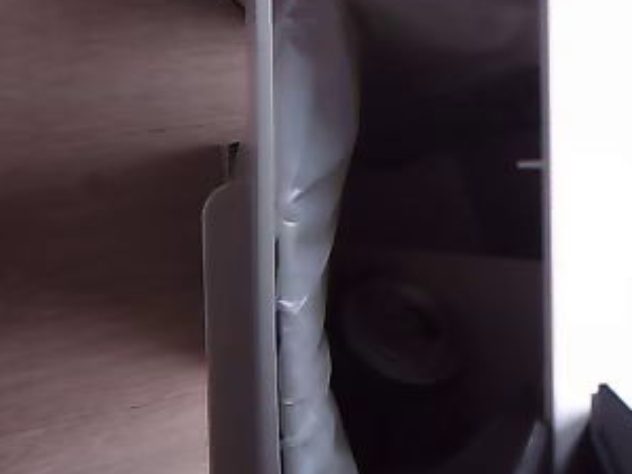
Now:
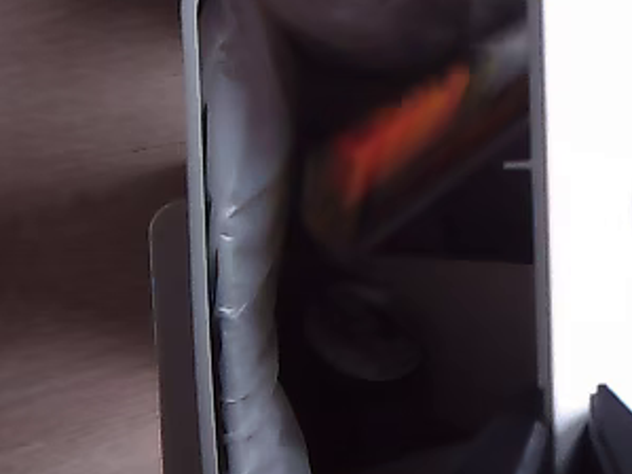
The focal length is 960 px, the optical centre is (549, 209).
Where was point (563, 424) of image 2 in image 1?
on the gripper
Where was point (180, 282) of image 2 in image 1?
[231, 270]
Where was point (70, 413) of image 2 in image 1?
[70, 400]
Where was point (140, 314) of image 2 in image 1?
[147, 300]
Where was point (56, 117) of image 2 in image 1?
[70, 93]
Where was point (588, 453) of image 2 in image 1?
on the gripper
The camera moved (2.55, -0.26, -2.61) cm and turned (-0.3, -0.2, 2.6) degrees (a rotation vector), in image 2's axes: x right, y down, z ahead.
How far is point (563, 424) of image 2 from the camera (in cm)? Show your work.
Match in image 1: it moves with the camera, so can't triangulate
Depth ≈ 11.7 cm
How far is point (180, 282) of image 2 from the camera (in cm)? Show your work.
Match in image 1: (231, 270)
Lens distortion: small
Corrected for the turn = (231, 270) rotated by (0.3, 0.2, -2.6) degrees = (238, 279)
Disparity in x = 238 − 180 = 58 px
Pixels from centre = 238 − 549 = -311 px
Depth = (focal length × move right − pixels from centre × move ahead) ÷ disparity = (960 × 2.55 − (-311) × (-2.61)) ÷ 58 = (2448 − 811.71) ÷ 58 = 1636.29 ÷ 58 = 28.2 cm
